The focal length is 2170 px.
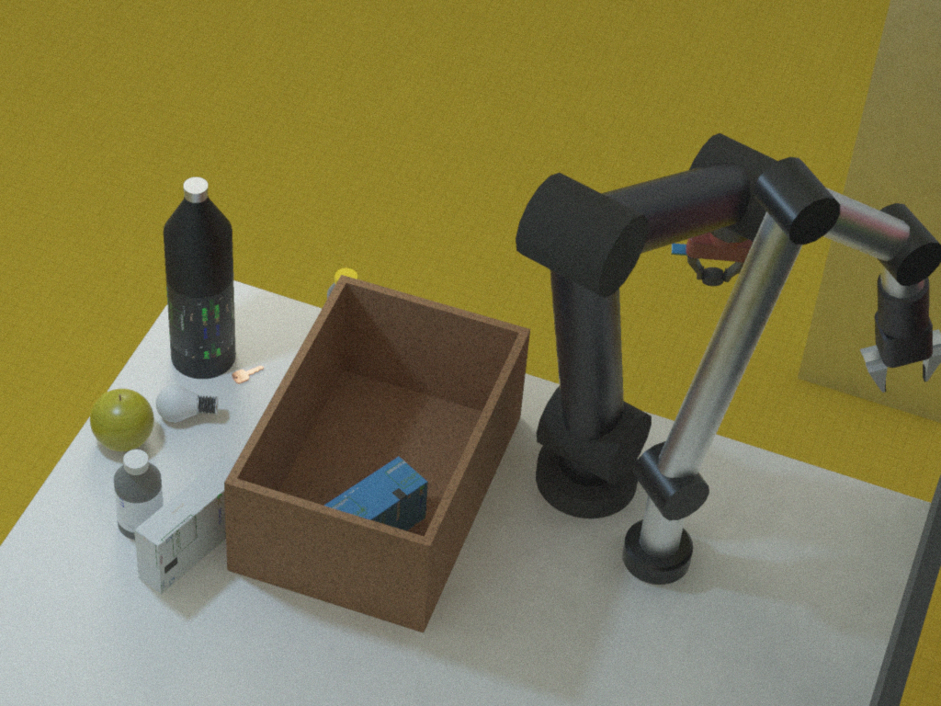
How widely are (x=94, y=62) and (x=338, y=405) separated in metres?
2.068

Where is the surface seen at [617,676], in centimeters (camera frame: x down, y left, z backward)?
(39.0, -17.7, -262.7)

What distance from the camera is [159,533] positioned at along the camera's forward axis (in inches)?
102.96

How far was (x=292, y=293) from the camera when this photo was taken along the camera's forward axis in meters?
4.281

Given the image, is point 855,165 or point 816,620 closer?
point 816,620

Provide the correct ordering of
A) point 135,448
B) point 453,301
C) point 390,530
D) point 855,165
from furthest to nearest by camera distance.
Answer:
point 453,301
point 855,165
point 135,448
point 390,530

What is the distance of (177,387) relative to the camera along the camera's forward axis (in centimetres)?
284.3

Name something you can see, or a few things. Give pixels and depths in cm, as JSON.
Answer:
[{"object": "bottle", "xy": [136, 492], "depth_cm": 266.3}, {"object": "bulb", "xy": [183, 404], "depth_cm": 283.4}]

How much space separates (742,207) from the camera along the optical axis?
2.598 m

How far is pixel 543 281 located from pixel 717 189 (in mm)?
1799

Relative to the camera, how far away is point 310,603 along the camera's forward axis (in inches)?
105.30

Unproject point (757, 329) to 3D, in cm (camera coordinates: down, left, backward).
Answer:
(-2.6, -32.4, -245.6)

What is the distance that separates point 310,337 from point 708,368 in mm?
537

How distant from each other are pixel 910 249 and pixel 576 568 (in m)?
0.597

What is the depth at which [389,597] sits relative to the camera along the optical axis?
103.40 inches

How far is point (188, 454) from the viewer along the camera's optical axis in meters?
2.828

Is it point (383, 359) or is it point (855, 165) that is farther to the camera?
point (855, 165)

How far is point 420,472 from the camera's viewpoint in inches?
111.23
